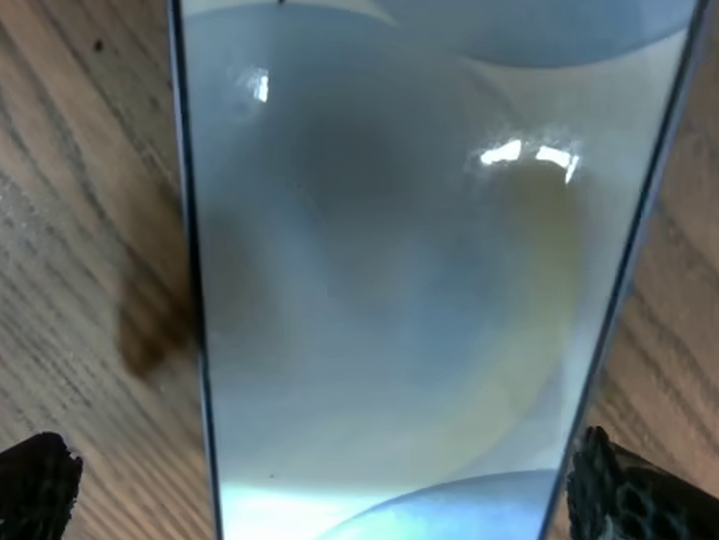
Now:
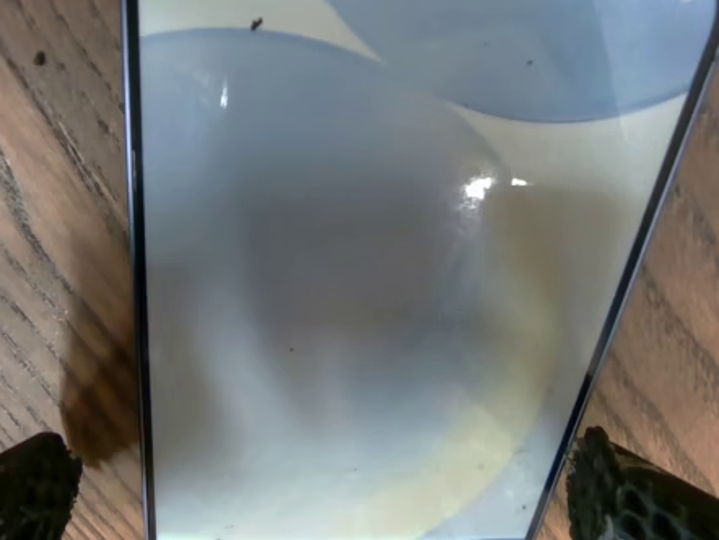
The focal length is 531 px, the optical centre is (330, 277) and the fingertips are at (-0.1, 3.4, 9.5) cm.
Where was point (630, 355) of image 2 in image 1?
[653, 291]
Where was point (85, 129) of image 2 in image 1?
[139, 106]
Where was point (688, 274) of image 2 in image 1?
[707, 209]
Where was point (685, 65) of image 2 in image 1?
[684, 1]
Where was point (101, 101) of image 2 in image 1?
[151, 80]
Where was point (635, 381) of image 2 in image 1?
[660, 317]
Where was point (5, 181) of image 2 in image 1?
[74, 158]
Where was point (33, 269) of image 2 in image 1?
[100, 235]
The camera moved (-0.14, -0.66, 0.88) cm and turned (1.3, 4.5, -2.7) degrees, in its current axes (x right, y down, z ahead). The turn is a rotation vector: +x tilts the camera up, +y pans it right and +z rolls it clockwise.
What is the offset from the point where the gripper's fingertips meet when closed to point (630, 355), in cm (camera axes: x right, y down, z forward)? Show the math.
Match in image 1: (653, 291)
Lens distortion: small
With the camera's turn undone = (653, 291) rotated by (-1.3, -4.5, 2.7) degrees = (597, 316)
Disparity in y = 316 − 355 = -39 px
Pixels from centre = 316 − 277 = 39 px
Depth = (focal length × move down − pixels from centre × move ahead) / disparity = (531 × (-0.66) − 39 × 0.88) / (-39) = (-350.46 − 34.32) / (-39) = -384.78 / (-39) = 9.9 cm
Right of the camera = (x − centre x) × depth / focal length = (630 − 330) × 9.9 / 531 = 5.6 cm
Down from the camera = (y − centre y) × depth / focal length = (355 − 277) × 9.9 / 531 = 1.5 cm
Offset = (right, down, depth) − fingertips = (5.6, 1.5, 9.9) − (-0.1, 3.4, 9.5) = (5.7, -1.9, 0.4) cm
Between the fingers? no
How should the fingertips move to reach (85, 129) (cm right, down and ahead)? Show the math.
Match in image 1: (139, 106)
Lens distortion: small
With the camera's turn undone = (139, 106) rotated by (-1.3, -4.5, 2.7) degrees = (100, 104)
Disparity in y = 104 − 129 = -25 px
Pixels from centre = 104 − 277 = -173 px
Depth = (focal length × move down − pixels from centre × move ahead) / disparity = (531 × (-0.66) − (-173) × 0.88) / (-25) = (-350.46 − (-152.24)) / (-25) = -198.22 / (-25) = 7.9 cm
Right of the camera = (x − centre x) × depth / focal length = (85 − 330) × 7.9 / 531 = -3.6 cm
Down from the camera = (y − centre y) × depth / focal length = (129 − 277) × 7.9 / 531 = -2.2 cm
Offset = (right, down, depth) − fingertips = (-3.6, -2.2, 7.9) − (-0.1, 3.4, 9.5) = (-3.5, -5.6, -1.6) cm
Between the fingers? no
